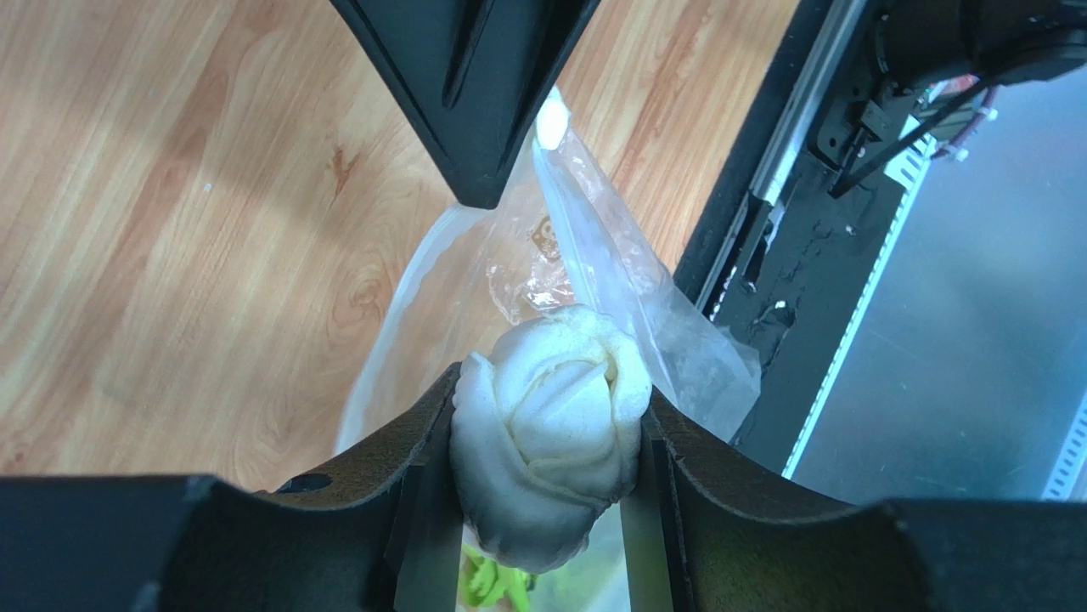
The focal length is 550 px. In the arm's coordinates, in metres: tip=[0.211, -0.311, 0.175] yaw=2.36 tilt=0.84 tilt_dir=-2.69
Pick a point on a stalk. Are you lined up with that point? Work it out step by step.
Stalk: pixel (543, 472)
Spot straight below the gripper: (445, 318)
Error right in the picture ≈ -0.016 m, ignoring height (the point only appears right of the landing spot because of the viewpoint)
Error up in the picture ≈ -0.006 m
Picture right, in the arm's axes = (cos(yaw), sin(yaw)) = (cos(2.36), sin(2.36)) = (-0.710, 0.704)
Picture up, in the arm's axes = (-sin(yaw), cos(yaw)) = (-0.704, -0.710)
Move = error right * picture right + error up * picture up = -0.016 * (-0.710, 0.704) + (-0.006) * (-0.704, -0.710) = (0.016, -0.007) m
New position = tip + move = (0.211, -0.311) + (0.016, -0.007) = (0.227, -0.318) m
Length of the move = sqrt(0.016^2 + (-0.007)^2) = 0.017 m
Lined up (within 0.02 m)? 0.017 < 0.02, so yes
